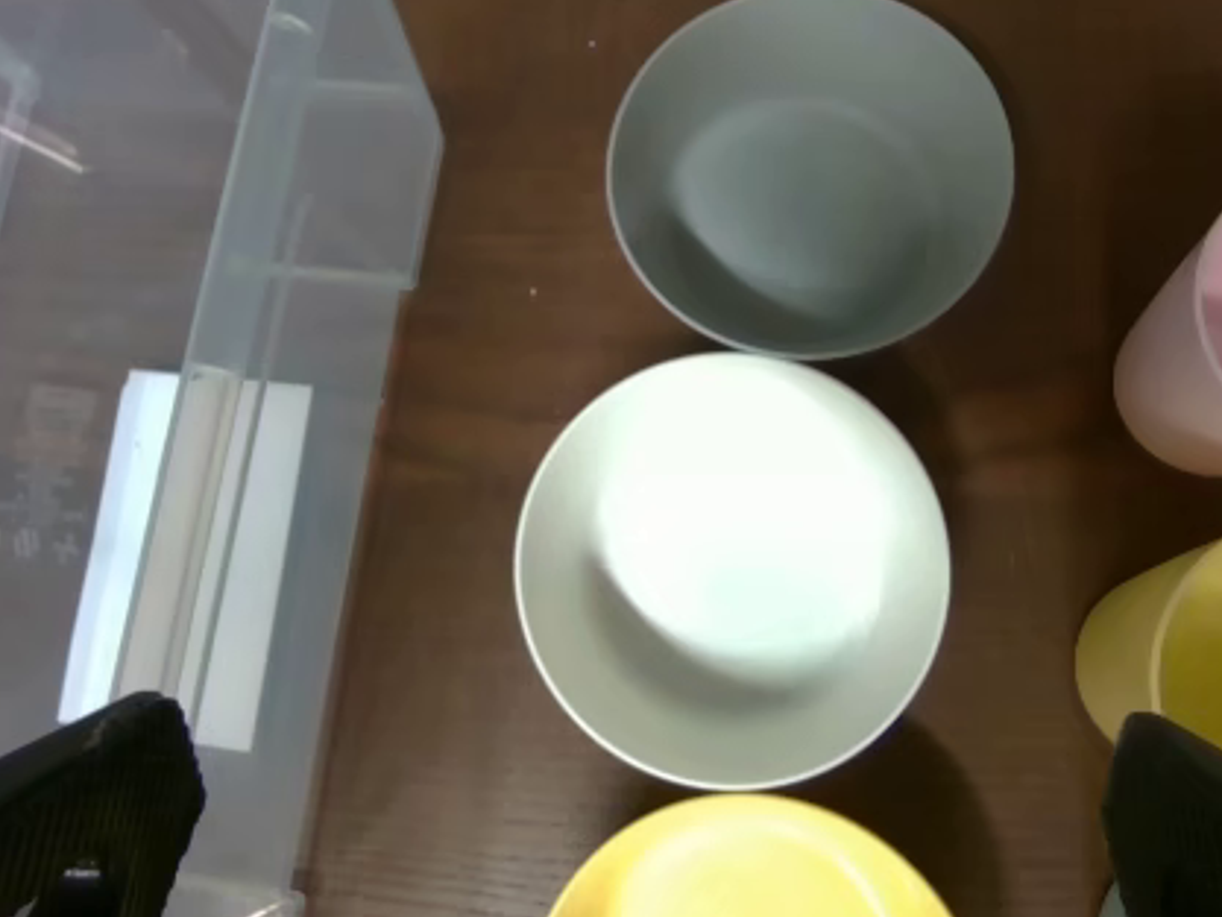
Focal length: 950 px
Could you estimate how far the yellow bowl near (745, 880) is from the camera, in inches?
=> The yellow bowl near (745, 880) has a depth from the camera of 11.3 in.
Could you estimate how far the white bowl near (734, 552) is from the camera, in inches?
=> The white bowl near (734, 552) has a depth from the camera of 12.0 in.
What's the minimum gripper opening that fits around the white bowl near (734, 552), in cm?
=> Width-wise, the white bowl near (734, 552) comes in at 11.9 cm.
